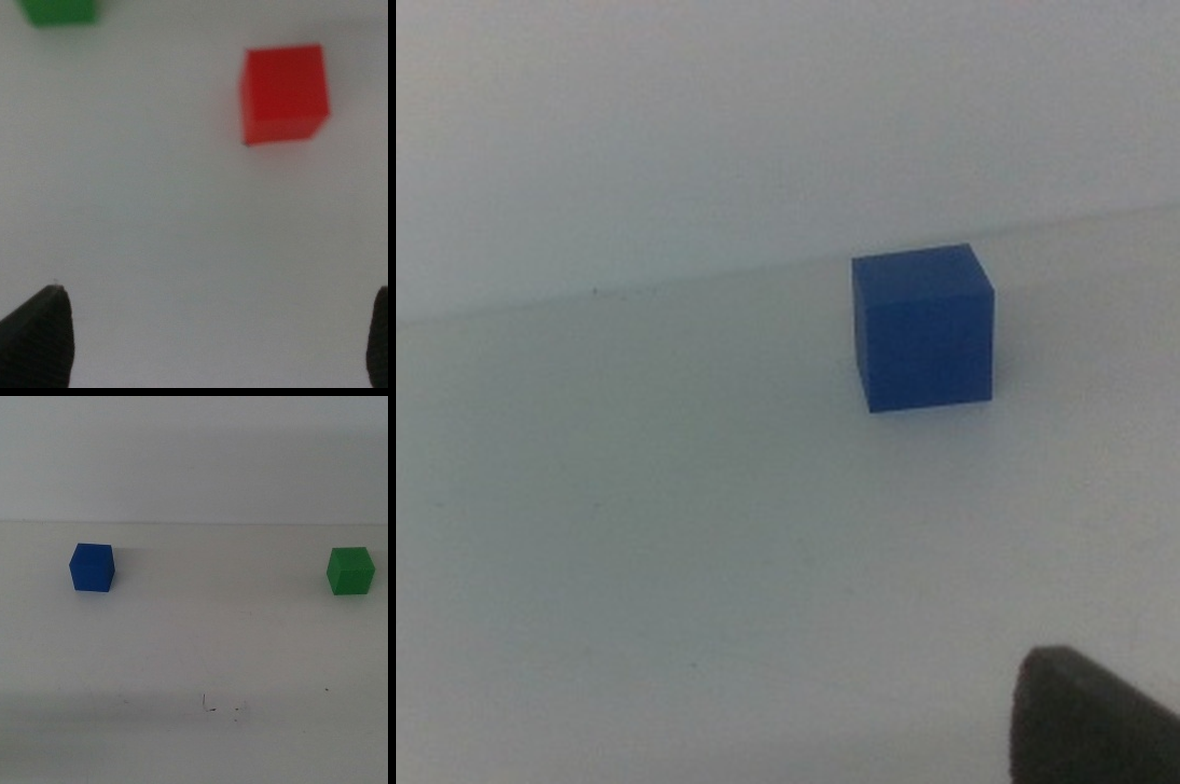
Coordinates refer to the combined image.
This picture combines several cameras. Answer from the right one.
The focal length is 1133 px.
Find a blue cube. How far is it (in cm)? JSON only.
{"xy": [926, 326], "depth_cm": 44.6}
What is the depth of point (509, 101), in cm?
57.2
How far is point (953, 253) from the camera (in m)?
0.472
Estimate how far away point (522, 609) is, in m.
0.406
